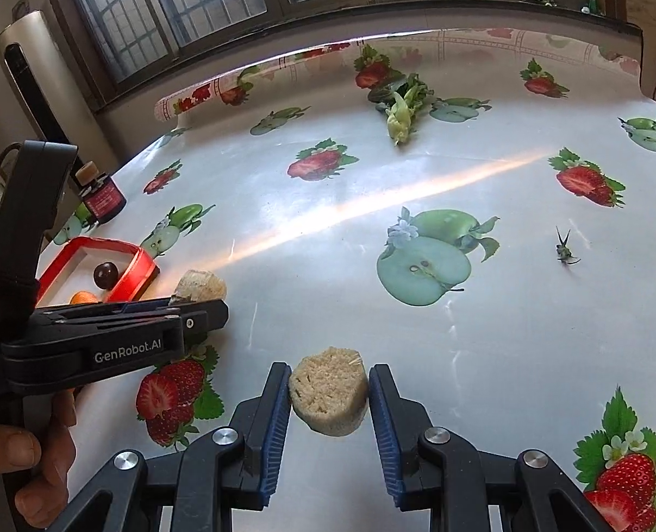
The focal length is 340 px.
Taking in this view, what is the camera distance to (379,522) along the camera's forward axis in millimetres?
114

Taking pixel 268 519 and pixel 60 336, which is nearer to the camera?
pixel 60 336

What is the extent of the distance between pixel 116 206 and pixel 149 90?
1.52 metres

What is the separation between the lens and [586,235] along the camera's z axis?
0.19 m

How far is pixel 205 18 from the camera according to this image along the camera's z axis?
1290 millimetres

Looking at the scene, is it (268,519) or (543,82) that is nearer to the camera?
(268,519)

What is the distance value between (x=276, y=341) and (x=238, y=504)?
0.14m

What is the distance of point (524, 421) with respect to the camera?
12.6cm

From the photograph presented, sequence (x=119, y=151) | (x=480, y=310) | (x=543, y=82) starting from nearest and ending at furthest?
(x=480, y=310) < (x=543, y=82) < (x=119, y=151)

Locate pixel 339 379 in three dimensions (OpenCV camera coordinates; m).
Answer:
(0.004, 0.038, 0.106)

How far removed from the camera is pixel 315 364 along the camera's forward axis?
11.3cm

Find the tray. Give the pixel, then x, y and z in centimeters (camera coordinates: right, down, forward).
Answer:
(139, 269), at (-16.3, 0.1, 25.7)

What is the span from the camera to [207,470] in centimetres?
6.0

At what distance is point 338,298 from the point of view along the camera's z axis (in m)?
0.21

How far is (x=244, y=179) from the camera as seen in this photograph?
358 mm

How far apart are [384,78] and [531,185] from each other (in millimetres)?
333

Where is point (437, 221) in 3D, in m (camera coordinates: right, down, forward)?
(0.079, -0.033, 0.234)

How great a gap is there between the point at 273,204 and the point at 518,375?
0.799 feet

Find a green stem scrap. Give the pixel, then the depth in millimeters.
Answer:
[563, 250], 185 millimeters
